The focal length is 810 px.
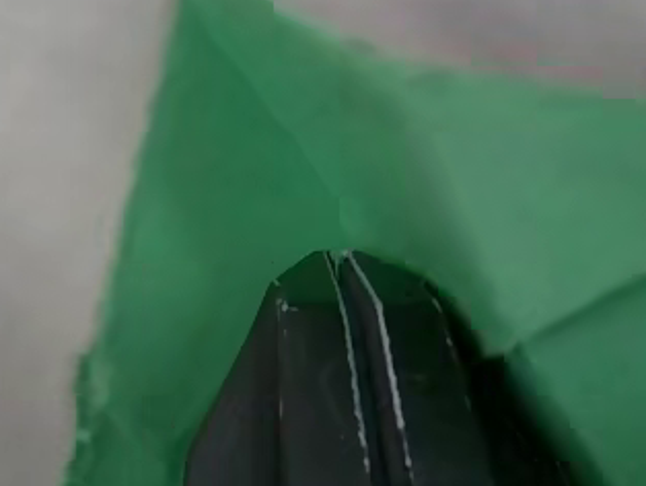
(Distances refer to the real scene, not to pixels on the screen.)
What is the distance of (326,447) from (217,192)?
1.77 inches

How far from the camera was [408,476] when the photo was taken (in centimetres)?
5.8

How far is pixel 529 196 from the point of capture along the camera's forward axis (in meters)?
0.068

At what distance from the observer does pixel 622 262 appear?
0.063 m

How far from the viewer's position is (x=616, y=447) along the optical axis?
63mm

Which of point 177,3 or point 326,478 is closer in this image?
point 326,478

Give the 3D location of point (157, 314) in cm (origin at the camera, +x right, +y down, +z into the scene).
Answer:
(-1.8, 0.8, 8.8)

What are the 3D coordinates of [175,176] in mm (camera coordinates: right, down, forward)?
(-18, -8, 99)

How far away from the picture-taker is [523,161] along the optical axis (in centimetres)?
7.0

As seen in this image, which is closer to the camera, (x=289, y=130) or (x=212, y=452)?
(x=212, y=452)

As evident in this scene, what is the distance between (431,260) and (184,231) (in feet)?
0.105

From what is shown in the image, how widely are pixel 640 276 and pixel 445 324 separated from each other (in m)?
0.016

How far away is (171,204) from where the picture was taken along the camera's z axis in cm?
9.7

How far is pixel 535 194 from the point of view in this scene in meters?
0.068

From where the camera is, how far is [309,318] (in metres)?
0.068

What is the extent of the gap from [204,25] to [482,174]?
0.056 meters

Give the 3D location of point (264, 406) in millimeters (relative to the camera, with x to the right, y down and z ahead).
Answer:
(-5, 13, 64)

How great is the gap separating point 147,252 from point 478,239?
4.2 centimetres

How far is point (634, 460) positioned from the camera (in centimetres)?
6.2

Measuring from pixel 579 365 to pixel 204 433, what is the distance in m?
0.029
